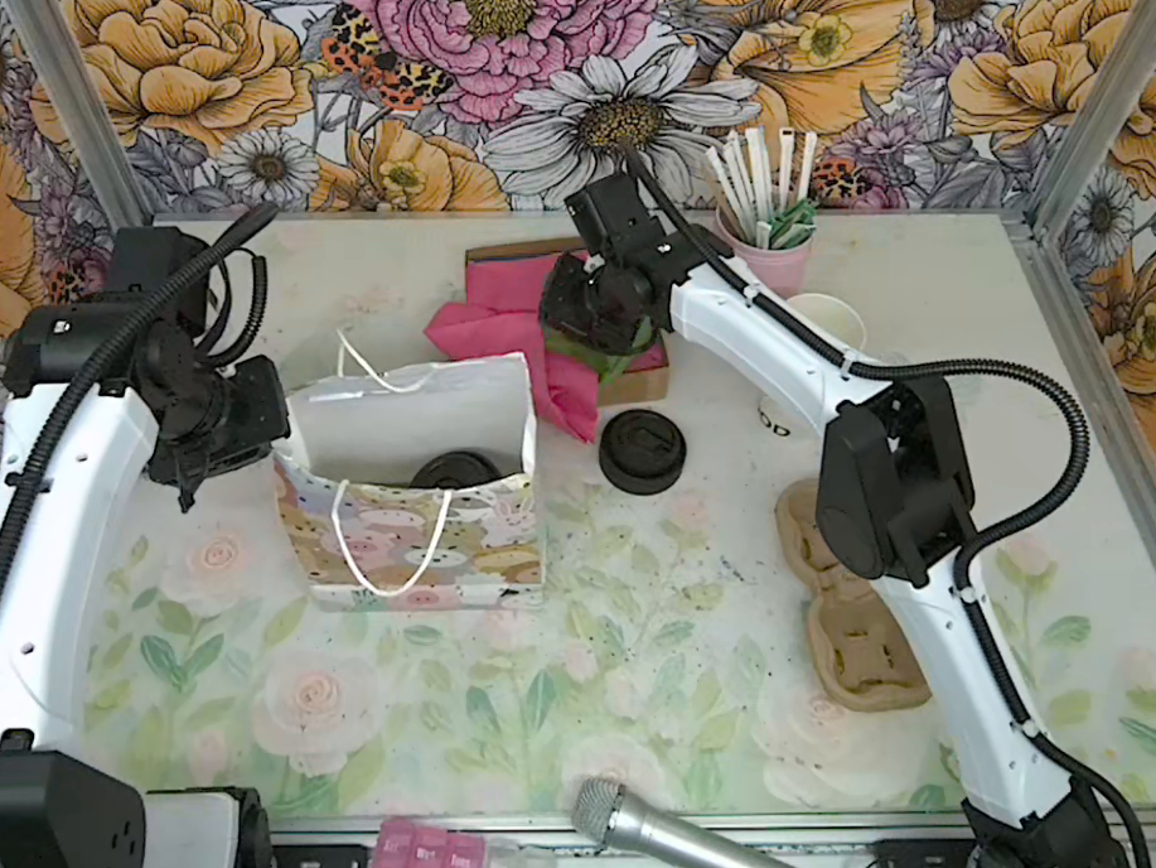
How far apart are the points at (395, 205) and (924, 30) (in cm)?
67.5
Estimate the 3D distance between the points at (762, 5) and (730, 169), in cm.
18.7
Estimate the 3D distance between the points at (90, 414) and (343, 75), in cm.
69.6
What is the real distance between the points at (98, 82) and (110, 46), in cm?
5.6
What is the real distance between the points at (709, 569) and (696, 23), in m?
0.585
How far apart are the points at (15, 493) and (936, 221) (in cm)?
113.4
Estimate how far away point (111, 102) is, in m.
1.134
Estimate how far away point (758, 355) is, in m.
0.694
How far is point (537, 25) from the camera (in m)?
1.064
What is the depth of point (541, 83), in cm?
111.9
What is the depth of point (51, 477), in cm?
46.8
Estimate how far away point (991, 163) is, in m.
1.221
